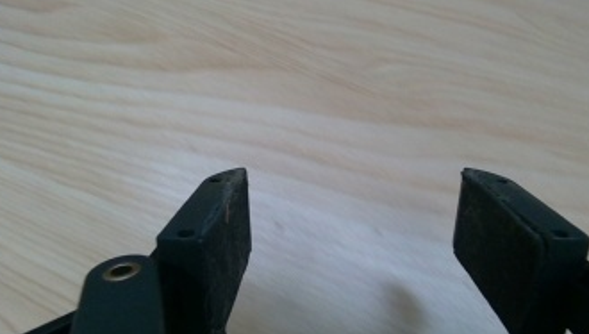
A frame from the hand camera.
1. Pixel (418, 52) is how far from pixel (59, 45), in inches? Roughly is fine. Just the number.
6
2. Pixel (509, 147) is how far from pixel (20, 33), in inches? Roughly is fine. Just the number.
9
3. Pixel (256, 16) is how far from pixel (525, 54), in inches? Roughly is fine. Just the number.
5
4. Work out how far pixel (0, 225) is from the camera's viewpoint. Report lengths in inches. Roughly is fine. Just the number.
5
5. With pixel (509, 147) as zero, what's the depth of pixel (59, 45), in inches? Roughly is fine. Just the number.
1
6. Checking: how far is pixel (20, 33) from my camera right now, in inches? Roughly is fine. Just the number.
7
